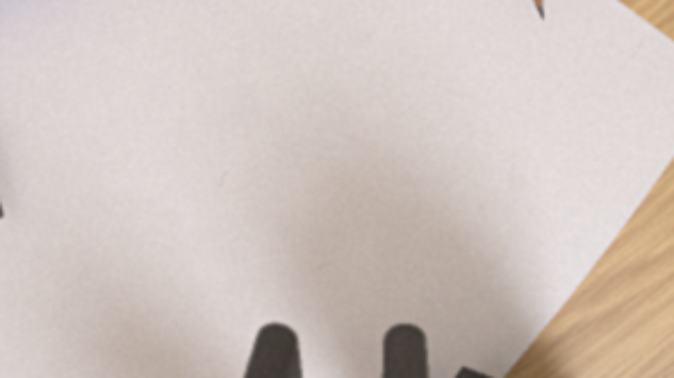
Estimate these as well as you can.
depth reading for the spot at pixel (x=5, y=187): 234 mm
Euclidean the spot at pixel (x=376, y=17)–the spot at pixel (x=670, y=121): 109 mm
closer one (the spot at pixel (x=490, y=324), the spot at pixel (x=440, y=28)): the spot at pixel (x=440, y=28)
the spot at pixel (x=588, y=62) observed depth: 196 mm
